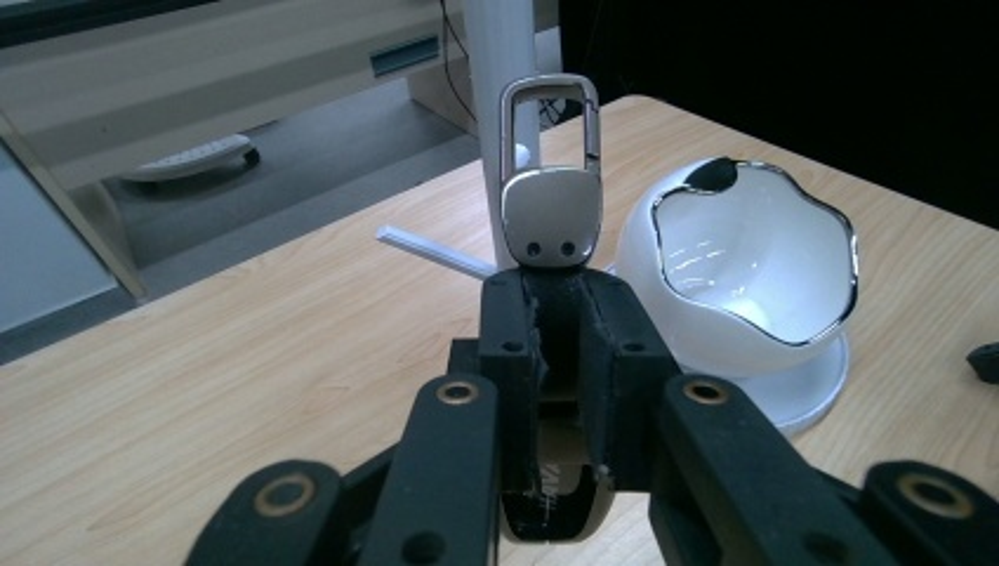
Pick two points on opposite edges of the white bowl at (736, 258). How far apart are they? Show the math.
Actual size ~ 12.3 cm
Edge pixels: (678, 170), (810, 357)
Size in the image = sqrt((810 - 678)**2 + (357 - 170)**2) = 229 px
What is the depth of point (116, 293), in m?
1.325
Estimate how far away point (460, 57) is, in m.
1.568
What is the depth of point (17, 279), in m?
1.184
